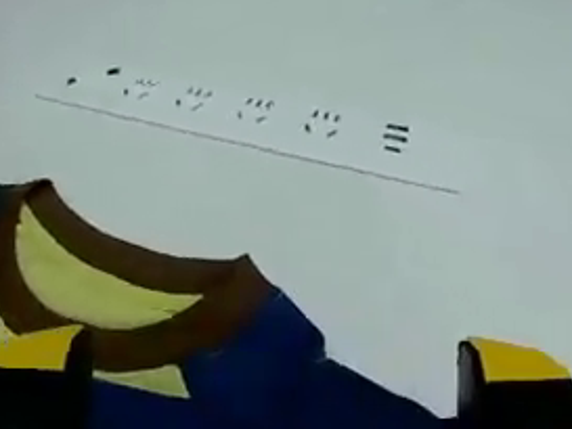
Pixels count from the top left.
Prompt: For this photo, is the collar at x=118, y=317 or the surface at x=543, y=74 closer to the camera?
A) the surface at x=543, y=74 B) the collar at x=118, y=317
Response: B

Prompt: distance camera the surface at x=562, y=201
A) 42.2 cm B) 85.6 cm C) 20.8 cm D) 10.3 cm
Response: C

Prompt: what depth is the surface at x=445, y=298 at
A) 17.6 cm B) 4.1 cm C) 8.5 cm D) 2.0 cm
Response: A

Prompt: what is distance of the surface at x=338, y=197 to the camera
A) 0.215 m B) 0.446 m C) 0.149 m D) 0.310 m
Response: A

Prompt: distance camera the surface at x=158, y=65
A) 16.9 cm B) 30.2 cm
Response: B

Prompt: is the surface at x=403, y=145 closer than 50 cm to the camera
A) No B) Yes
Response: B

